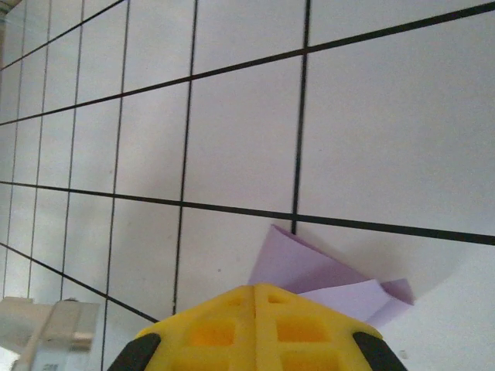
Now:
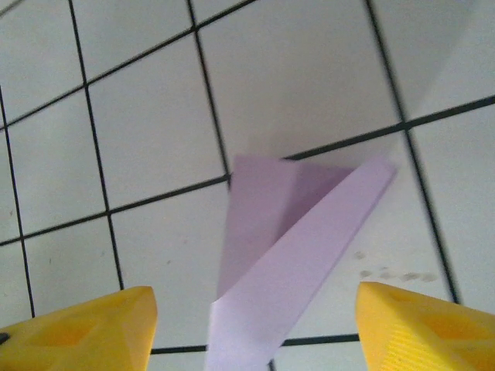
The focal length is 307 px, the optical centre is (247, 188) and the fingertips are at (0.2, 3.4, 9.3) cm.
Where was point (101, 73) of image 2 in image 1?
[206, 72]
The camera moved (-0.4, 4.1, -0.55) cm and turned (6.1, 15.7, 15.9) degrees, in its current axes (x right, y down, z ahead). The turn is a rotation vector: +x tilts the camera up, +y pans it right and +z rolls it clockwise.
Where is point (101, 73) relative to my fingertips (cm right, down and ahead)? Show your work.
In image 1: (206, 72)
Lens distortion: small
Without the rotation = (206, 72) rotated by (-6.1, -15.7, -15.9) degrees = (90, 128)
Disparity in y = 128 - 73 = 55 px
Pixels from centre = 128 - 188 = -60 px
Depth = (focal length × move down - pixels from centre × move ahead) / disparity = (307 × 4.1 - (-60) × (-0.55)) / 55 = (1258.7 - 33) / 55 = 1225.7 / 55 = 22.3 cm
Right of the camera ≈ -10.8 cm
Down from the camera ≈ -8.5 cm
From the fingertips = (right, down, depth) - fingertips = (-10.8, -8.5, 22.3) - (0.2, 3.4, 9.3) = (-11.0, -11.9, 13.0) cm
Between the fingers? no
